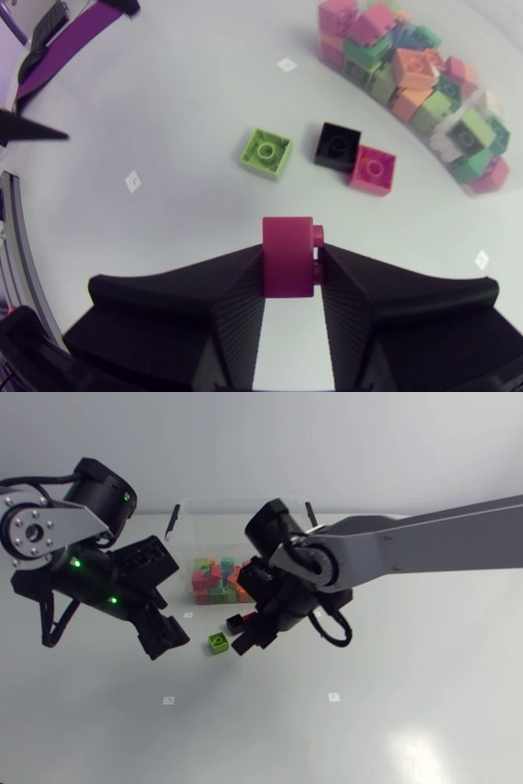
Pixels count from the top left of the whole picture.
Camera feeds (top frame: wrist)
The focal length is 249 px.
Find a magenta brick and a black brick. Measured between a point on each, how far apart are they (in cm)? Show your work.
Magenta brick: pixel (373, 169), depth: about 19.3 cm
Black brick: pixel (338, 144), depth: about 20.0 cm
Difference across the image: about 3.5 cm
Depth difference = 20.0 - 19.3 = 0.7 cm
Total distance = sqrt(difference across the image^2 + depth difference^2) = sqrt(3.5^2 + 0.7^2) = 3.6 cm
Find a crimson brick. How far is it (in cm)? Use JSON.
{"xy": [288, 252], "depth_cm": 9.0}
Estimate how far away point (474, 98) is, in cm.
12.8
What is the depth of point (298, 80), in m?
0.238
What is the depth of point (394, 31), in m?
0.144
